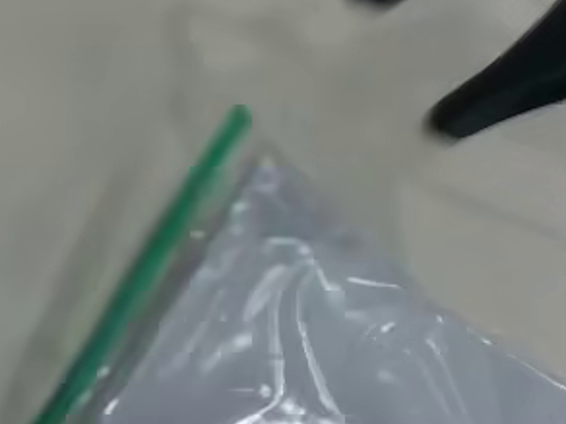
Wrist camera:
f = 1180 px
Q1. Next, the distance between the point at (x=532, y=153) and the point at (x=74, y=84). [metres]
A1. Best guess: 0.220 metres.

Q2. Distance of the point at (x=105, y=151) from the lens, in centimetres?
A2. It's about 50.1 centimetres away.

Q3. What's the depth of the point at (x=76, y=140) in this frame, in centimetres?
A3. Looks like 49.8 centimetres.

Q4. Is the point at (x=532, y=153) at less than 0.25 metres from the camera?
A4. Nope.

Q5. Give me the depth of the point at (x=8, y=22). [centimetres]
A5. Estimated at 50.4 centimetres.

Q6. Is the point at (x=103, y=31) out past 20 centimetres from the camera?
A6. Yep.

